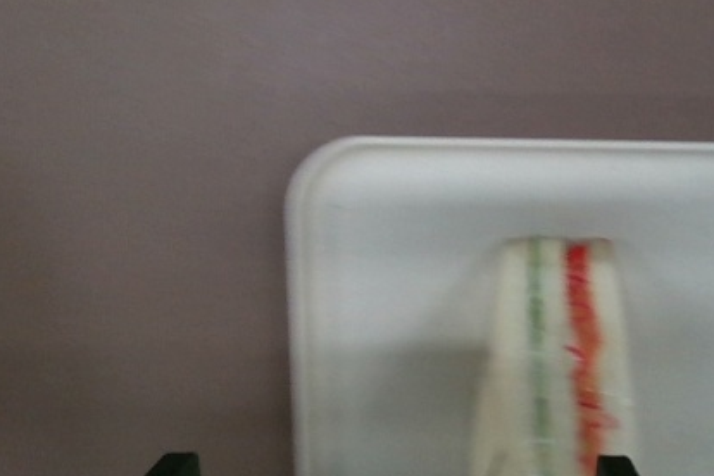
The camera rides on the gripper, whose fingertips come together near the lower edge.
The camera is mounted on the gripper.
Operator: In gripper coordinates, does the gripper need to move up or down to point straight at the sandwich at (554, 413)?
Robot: The gripper should go down.
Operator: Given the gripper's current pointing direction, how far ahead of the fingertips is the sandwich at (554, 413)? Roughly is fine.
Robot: It's 0.10 meters.
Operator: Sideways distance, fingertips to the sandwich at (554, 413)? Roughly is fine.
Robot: Around 0.05 meters right.
